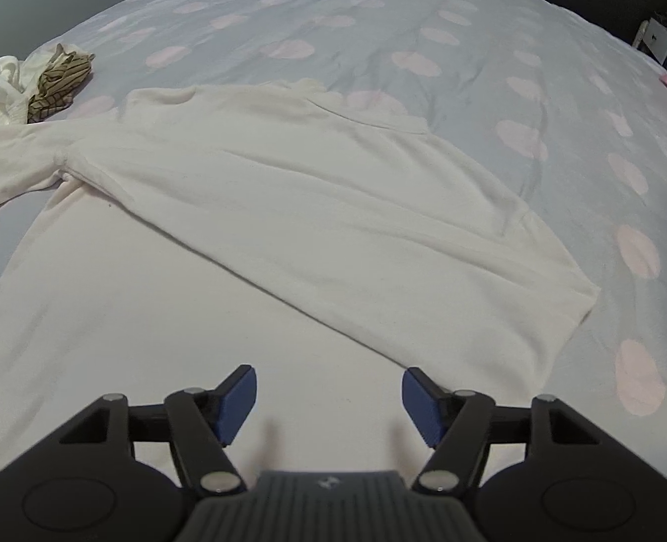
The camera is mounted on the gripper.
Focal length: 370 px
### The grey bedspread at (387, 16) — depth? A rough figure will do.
22 inches

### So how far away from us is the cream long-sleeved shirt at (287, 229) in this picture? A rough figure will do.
11 inches

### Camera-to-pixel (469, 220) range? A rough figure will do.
12 inches

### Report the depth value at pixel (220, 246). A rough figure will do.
10 inches

